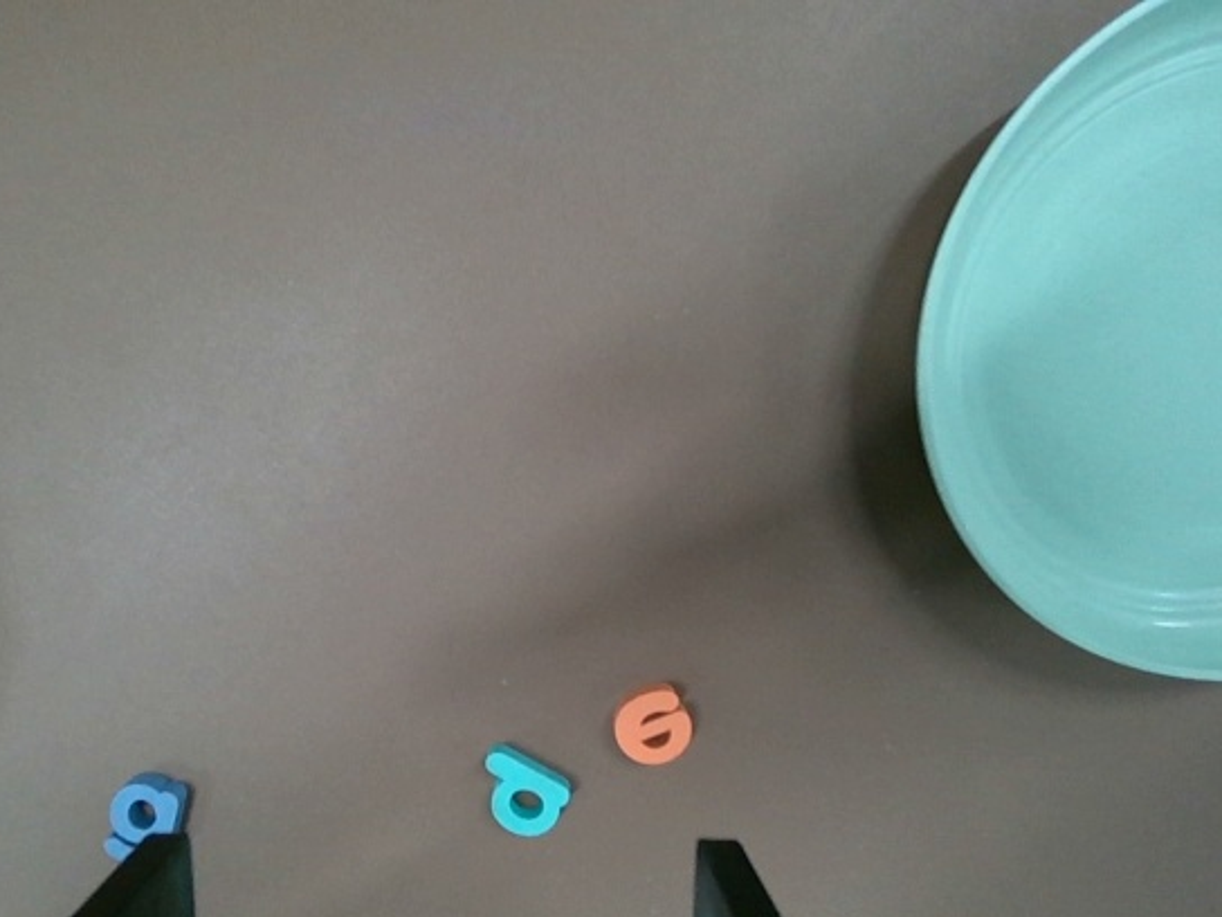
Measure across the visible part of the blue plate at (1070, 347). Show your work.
Physical size ≈ 16.3 cm
Edges: (1070, 59), (1070, 639)
Size in the image = 639 − 59 = 580 px
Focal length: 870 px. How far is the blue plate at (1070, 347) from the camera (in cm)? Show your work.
Depth = focal length × physical size / size in the image = 870 × 16.3 / 580 = 24.4 cm
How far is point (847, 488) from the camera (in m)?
0.279
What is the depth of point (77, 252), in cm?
27.6
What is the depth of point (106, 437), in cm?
28.7
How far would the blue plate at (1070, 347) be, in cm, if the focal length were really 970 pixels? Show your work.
Depth = focal length × physical size / size in the image = 970 × 16.3 / 580 = 27.3 cm
